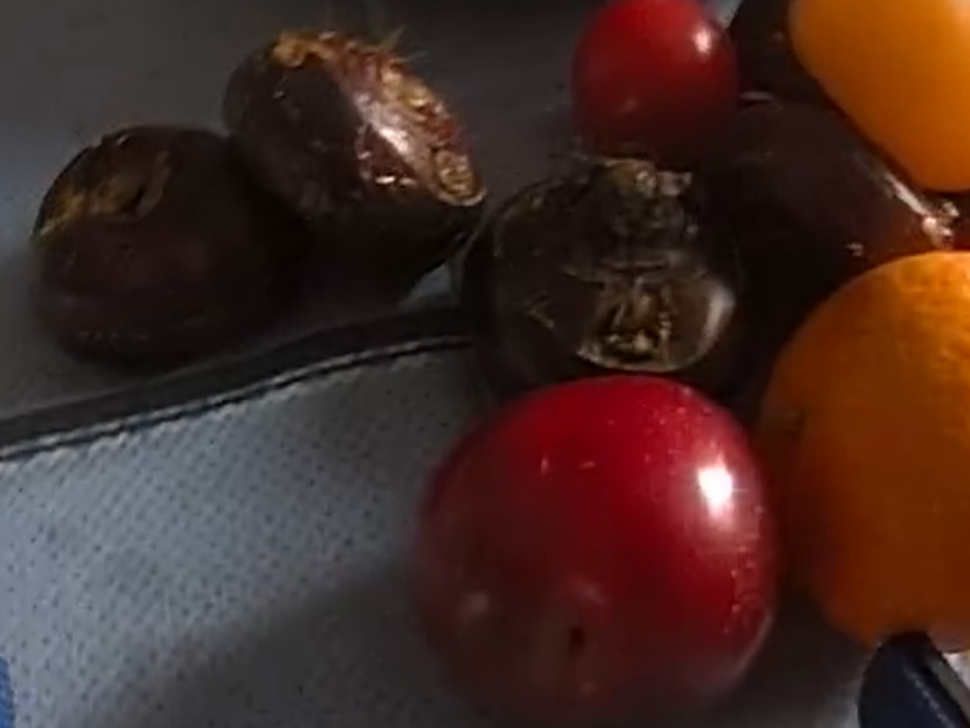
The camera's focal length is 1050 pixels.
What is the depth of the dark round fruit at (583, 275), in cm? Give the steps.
Actual size ≈ 3.7 cm
Edge pixels: (461, 275), (736, 275)
Size in the image = 736 - 461 = 275 px
Distance = focal length × actual size / size in the image = 1050 × 3.7 / 275 = 14.1 cm
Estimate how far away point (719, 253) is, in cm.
13.5
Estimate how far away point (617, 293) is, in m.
0.13
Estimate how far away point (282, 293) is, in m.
0.16
